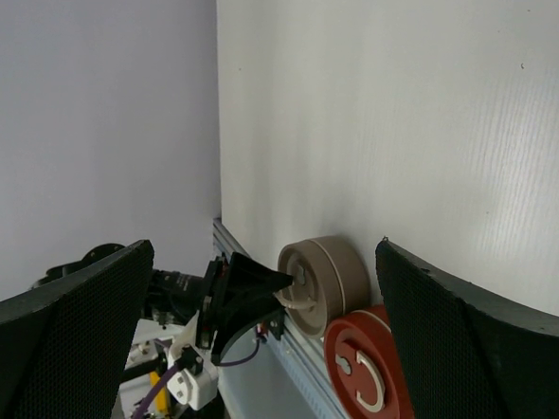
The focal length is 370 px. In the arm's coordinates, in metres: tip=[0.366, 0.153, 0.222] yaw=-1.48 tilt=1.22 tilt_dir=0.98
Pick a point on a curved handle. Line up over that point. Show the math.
Curved handle: pixel (362, 359)
Where the gripper would land: (552, 195)
Error right in the image ≈ -0.105 m
Error up in the image ≈ -0.178 m
Image right, in the arm's axes = (cos(yaw), sin(yaw)) = (cos(-1.48), sin(-1.48)) = (0.091, -0.996)
Image up, in the arm's axes = (-sin(yaw), cos(yaw)) = (0.996, 0.091)
Move = error right * image right + error up * image up = -0.105 * (0.091, -0.996) + (-0.178) * (0.996, 0.091) = (-0.187, 0.088) m
New position = tip + move = (0.366, 0.153) + (-0.187, 0.088) = (0.179, 0.241) m
Distance to move = sqrt((-0.187)^2 + 0.088^2) = 0.207 m
Already lined up (within 0.02 m)? 0.207 >= 0.02, so no
